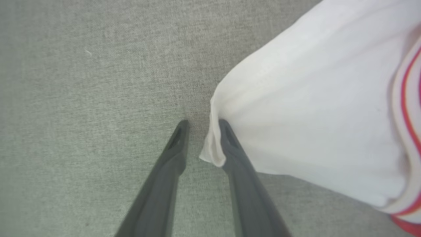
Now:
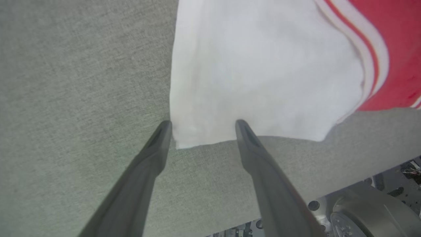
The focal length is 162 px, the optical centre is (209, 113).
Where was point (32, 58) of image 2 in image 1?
[161, 95]
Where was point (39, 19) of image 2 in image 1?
[182, 58]
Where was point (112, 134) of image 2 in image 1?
[222, 193]
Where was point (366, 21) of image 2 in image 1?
out of view
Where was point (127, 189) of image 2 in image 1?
on the gripper
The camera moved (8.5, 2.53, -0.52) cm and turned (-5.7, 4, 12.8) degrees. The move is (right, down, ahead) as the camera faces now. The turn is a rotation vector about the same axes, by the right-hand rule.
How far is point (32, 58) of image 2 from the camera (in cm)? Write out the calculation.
In image 1: (161, 95)
Lens distortion: too large to triangulate
Depth ~ 10.9 cm
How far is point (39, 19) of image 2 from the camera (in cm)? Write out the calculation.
In image 1: (182, 58)
Lens distortion: too large to triangulate
Depth ~ 10.5 cm
